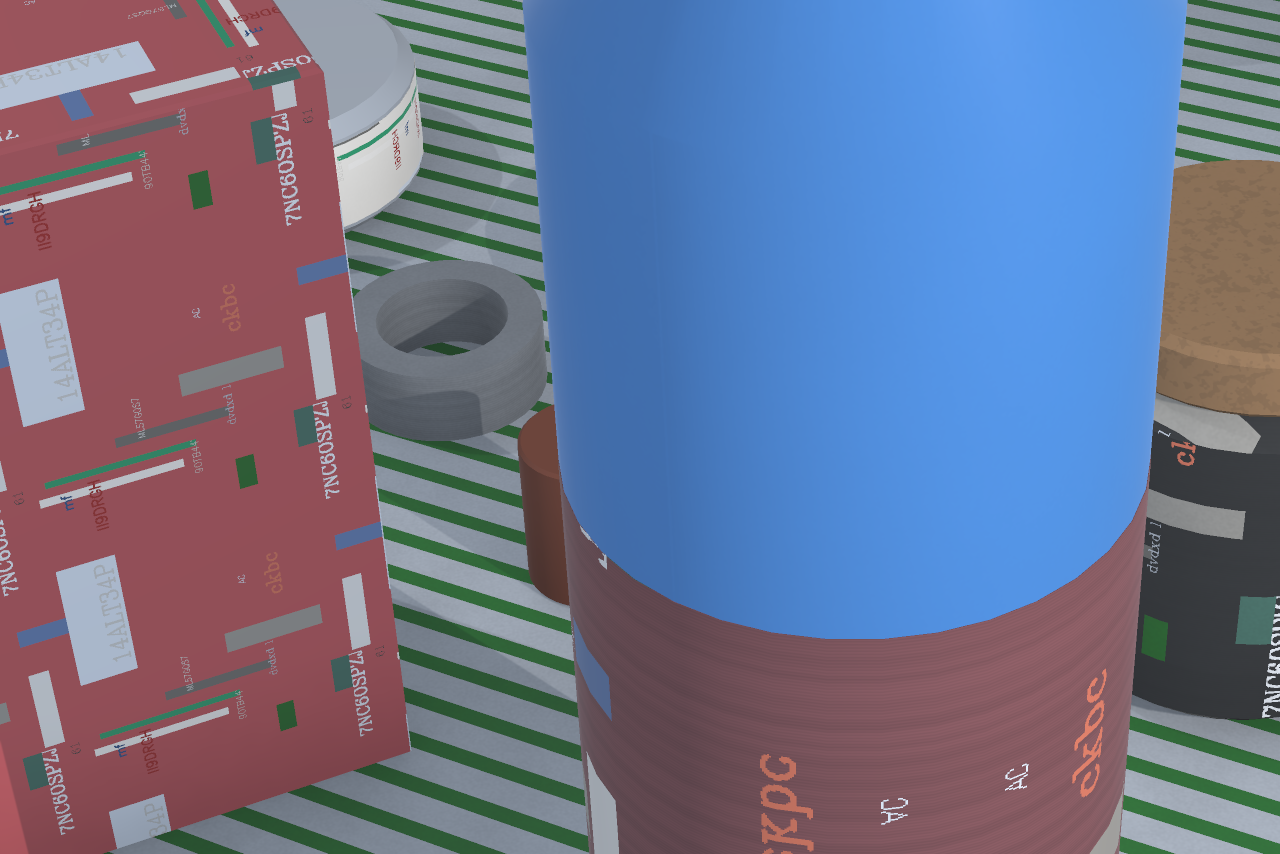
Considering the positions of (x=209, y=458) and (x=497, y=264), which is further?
(x=497, y=264)

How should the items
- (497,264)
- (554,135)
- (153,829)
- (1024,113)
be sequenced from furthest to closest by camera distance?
(497,264) → (153,829) → (554,135) → (1024,113)

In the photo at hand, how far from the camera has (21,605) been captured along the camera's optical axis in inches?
21.39

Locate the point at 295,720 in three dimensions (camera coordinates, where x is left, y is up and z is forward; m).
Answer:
(0.070, -0.060, 0.588)

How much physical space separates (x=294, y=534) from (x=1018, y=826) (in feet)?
0.603

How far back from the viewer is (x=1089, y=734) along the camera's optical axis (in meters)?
0.431

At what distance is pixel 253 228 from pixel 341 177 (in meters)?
0.231

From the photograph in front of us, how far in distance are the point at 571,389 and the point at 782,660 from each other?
0.157 ft

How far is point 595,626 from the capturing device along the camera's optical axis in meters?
0.429

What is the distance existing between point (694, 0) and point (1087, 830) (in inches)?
6.24

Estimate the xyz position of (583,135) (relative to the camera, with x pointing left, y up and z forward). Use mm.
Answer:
(7, 37, 370)

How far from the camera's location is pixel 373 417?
0.695 meters

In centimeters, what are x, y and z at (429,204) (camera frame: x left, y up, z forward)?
(5.6, 5.9, 77.1)

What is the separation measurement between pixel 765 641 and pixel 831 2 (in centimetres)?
9.7

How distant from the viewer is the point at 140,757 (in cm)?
57.6

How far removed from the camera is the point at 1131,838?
1.898 ft

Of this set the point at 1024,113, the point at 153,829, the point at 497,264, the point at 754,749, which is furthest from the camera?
the point at 497,264

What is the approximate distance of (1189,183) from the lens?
591 mm

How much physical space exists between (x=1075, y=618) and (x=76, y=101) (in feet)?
0.656

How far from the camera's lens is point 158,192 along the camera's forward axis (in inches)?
19.89

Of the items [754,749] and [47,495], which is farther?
[47,495]

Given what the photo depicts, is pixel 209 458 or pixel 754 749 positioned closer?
pixel 754 749

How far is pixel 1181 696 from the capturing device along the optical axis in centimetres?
59.5
